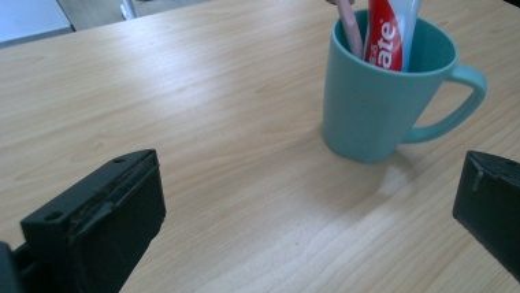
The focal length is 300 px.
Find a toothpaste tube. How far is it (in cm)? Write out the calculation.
Pixel: (385, 36)
Edges: (367, 32), (412, 36)
Size in pixels = sqrt((412 - 367)**2 + (36 - 32)**2) = 45 px
True size ~ 3.1 cm
Distance = focal length * true size / size in pixels = 300 * 3.1 / 45 = 20.7 cm
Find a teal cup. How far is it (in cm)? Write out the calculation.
Pixel: (378, 99)
Edges: (324, 93), (486, 88)
Size in pixels = sqrt((486 - 324)**2 + (93 - 88)**2) = 162 px
True size ~ 11.1 cm
Distance = focal length * true size / size in pixels = 300 * 11.1 / 162 = 20.6 cm
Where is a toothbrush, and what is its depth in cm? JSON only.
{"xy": [346, 21], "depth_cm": 21.5}
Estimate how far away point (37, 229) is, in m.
0.05
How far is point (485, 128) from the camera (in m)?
0.30
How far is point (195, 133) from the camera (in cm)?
27.4
